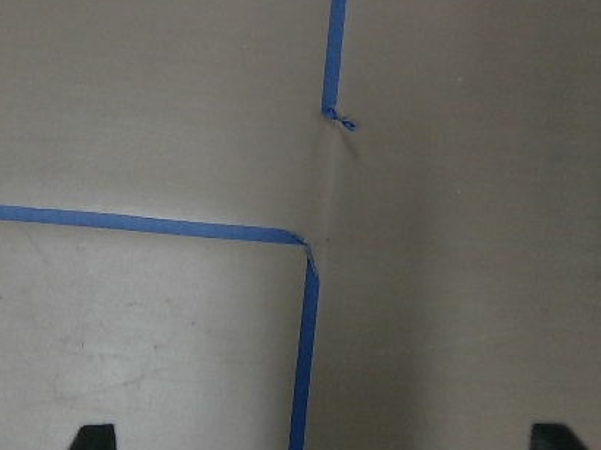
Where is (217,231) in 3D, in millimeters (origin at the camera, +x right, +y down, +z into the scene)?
(-57, 4, 459)

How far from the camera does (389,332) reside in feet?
1.545

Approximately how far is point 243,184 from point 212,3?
12.3cm

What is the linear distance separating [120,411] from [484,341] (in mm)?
254

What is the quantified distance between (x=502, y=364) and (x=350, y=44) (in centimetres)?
24.3

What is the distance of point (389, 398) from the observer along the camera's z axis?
1.559 ft

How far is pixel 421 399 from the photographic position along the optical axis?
1.563 ft

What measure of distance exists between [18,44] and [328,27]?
207 millimetres

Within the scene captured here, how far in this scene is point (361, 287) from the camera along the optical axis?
46.7 cm

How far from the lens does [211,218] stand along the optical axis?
0.458 meters

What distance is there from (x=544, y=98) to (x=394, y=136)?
105mm

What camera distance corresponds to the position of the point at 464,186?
0.464 meters

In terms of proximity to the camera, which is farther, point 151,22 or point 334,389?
point 334,389

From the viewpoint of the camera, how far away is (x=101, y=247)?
45.6cm

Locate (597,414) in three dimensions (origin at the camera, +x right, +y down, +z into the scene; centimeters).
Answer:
(20.6, 13.1, 48.4)

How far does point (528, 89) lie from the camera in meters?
0.461

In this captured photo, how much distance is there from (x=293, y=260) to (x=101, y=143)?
0.497ft

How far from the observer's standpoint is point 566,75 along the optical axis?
461 millimetres

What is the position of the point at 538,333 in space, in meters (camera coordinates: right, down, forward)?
(0.164, 0.075, 0.477)
